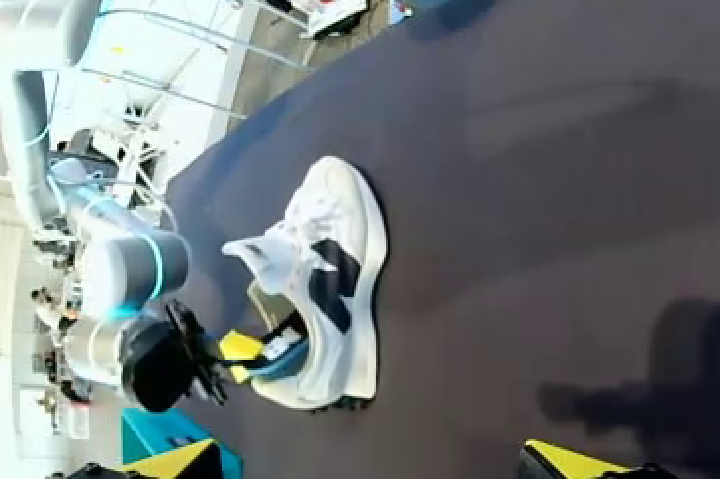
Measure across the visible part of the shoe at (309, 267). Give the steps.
Actual size ≈ 22.4 cm
Edges: (293, 195), (340, 398)
Size in the image = sqrt((340 - 293)^2 + (398 - 195)^2) = 208 px
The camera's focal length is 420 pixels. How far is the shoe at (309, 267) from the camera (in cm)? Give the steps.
Depth = focal length * actual size / size in the image = 420 * 22.4 / 208 = 45.2 cm
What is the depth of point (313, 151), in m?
0.59
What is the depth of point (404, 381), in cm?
41.9
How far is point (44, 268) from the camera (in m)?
4.97
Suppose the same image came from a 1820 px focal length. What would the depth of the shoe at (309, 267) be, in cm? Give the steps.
Depth = focal length * actual size / size in the image = 1820 * 22.4 / 208 = 196.0 cm
